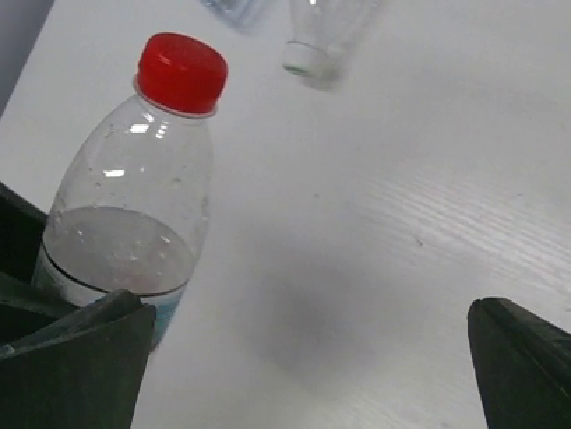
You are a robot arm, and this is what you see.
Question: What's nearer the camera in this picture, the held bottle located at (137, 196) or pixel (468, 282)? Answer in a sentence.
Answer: Between the held bottle located at (137, 196) and pixel (468, 282), the one that comes first in depth is the held bottle located at (137, 196).

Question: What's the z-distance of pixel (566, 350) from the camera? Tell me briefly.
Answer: Pixel (566, 350) appears at a camera distance of 98 millimeters.

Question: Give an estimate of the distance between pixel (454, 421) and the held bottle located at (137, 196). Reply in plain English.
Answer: Straight-line distance, pixel (454, 421) to the held bottle located at (137, 196): 261 millimeters.

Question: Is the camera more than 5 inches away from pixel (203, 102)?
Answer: Yes

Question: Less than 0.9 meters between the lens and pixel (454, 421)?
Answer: Yes

